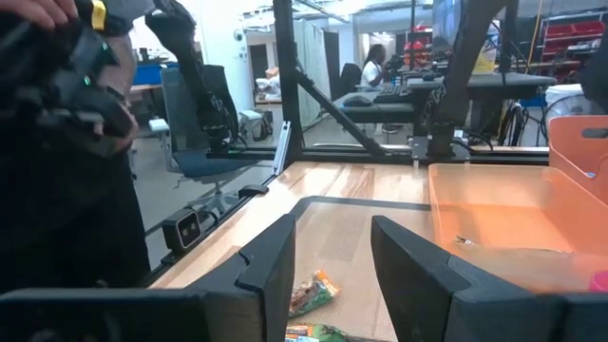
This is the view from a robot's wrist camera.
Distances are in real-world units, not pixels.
**Distance from the spot at pixel <285, 36> to the spot at pixel <474, 140>?**
21.4 inches

**Looking at this photo, is the spot at pixel <474, 140> or the spot at pixel <405, 305> farther from where the picture was taken?**
The spot at pixel <474, 140>

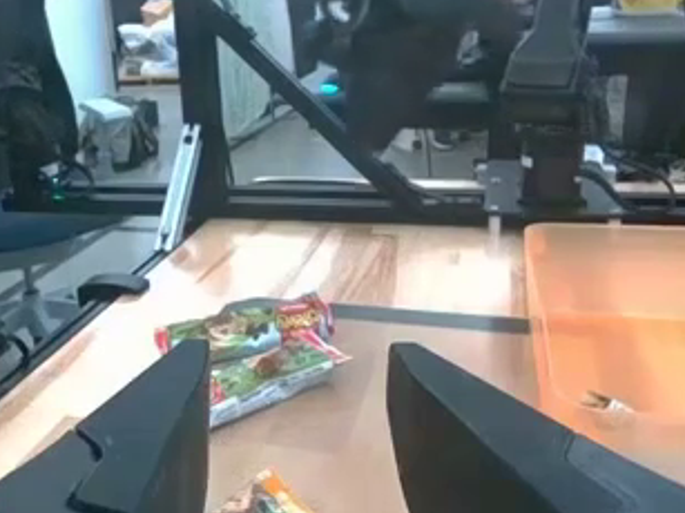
**Distance from the spot at pixel <342, 360> to the spot at pixel <603, 324>?**
7.9 inches

**Looking at this photo, is the spot at pixel <603, 324> or the spot at pixel <139, 186> farther from where the picture was taken?**
The spot at pixel <139, 186>

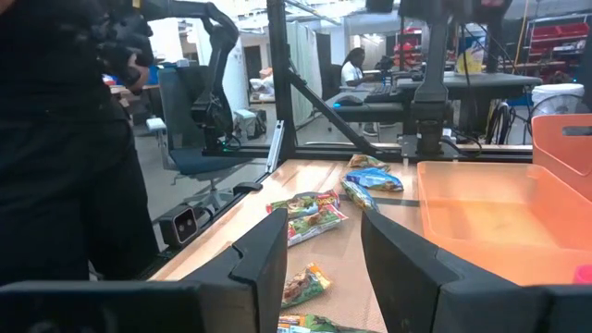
**Distance from the spot at pixel <352, 227> to the spot at pixel <487, 220>?**
8.0 inches

**Looking at this photo, is the spot at pixel <284, 117> or the spot at pixel <289, 287> farther from where the picture was taken?**
The spot at pixel <284, 117>

